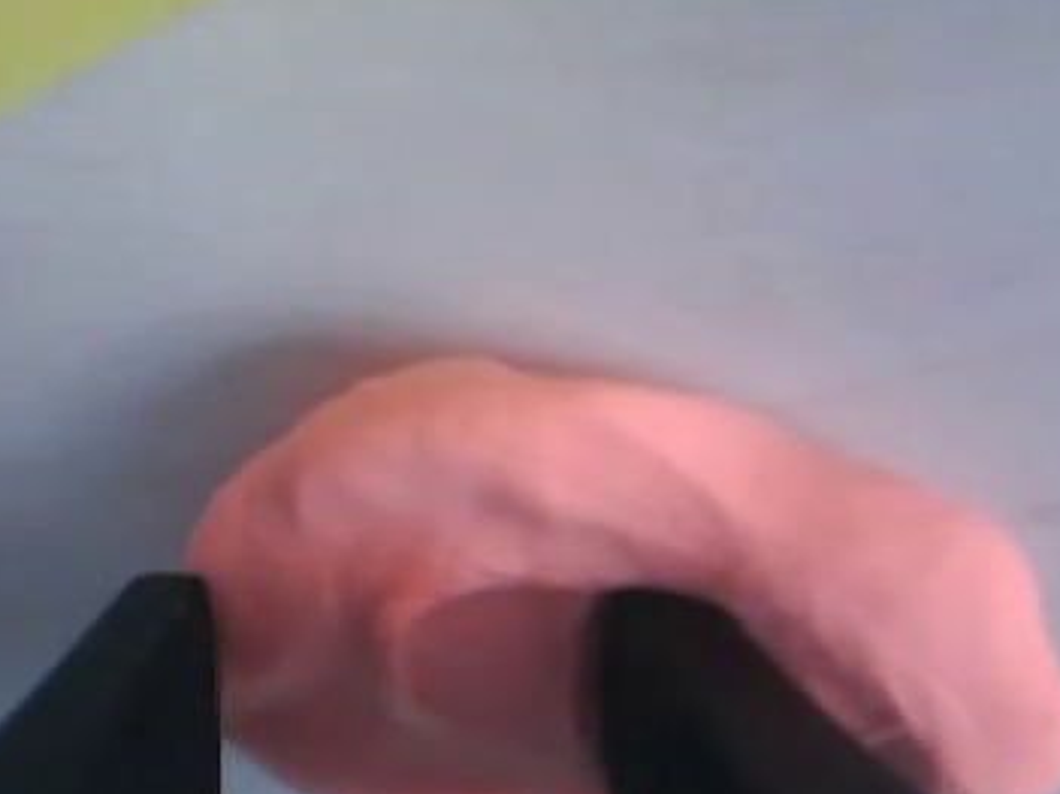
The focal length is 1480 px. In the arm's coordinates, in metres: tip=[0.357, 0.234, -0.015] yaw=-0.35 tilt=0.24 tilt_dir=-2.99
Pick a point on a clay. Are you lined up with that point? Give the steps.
Clay: pixel (406, 557)
Spot straight below the gripper: (425, 688)
Gap right in the picture ~ -0.002 m
Gap up in the picture ~ 0.012 m
Picture right, in the arm's axes = (cos(yaw), sin(yaw)) = (cos(-0.35), sin(-0.35)) = (0.939, -0.343)
Picture up, in the arm's axes = (-sin(yaw), cos(yaw)) = (0.343, 0.939)
Move = gap right * picture right + gap up * picture up = -0.002 * (0.939, -0.343) + 0.012 * (0.343, 0.939) = (0.002, 0.012) m
Target = tip + move = (0.357, 0.234) + (0.002, 0.012) = (0.359, 0.246) m
Length of the move = sqrt(0.002**2 + 0.012**2) = 0.012 m
Lined up (within 0.02 m)? 0.012 < 0.02, so yes
